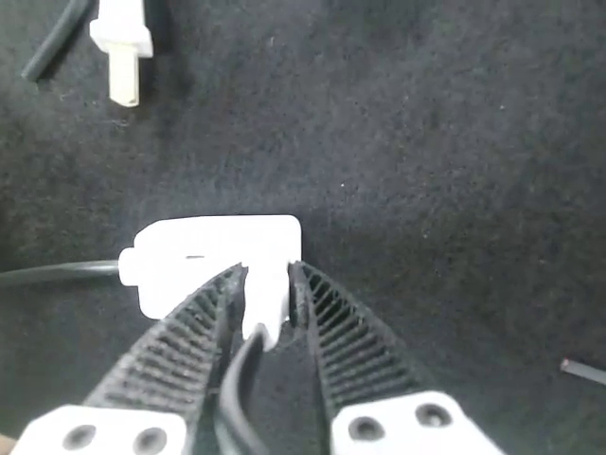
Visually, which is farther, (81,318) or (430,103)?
(81,318)

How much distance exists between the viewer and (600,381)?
134 mm

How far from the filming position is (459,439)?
7.2 cm

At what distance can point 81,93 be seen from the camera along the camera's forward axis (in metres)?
0.130

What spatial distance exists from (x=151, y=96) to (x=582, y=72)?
0.119 metres

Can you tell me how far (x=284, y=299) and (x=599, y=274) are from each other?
0.303 ft

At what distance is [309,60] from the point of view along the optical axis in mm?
120

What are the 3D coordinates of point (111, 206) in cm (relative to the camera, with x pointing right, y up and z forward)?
(-6.0, 0.5, 13.9)

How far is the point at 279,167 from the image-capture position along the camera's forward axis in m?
0.129

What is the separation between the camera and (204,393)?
83 mm

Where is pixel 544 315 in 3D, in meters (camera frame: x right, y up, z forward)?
(0.075, -0.028, 0.131)

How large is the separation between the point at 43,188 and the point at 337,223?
9.6 centimetres

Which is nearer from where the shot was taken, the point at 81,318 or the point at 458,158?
the point at 458,158

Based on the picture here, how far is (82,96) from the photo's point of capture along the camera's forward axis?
0.130m

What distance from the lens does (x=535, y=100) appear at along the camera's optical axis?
116mm

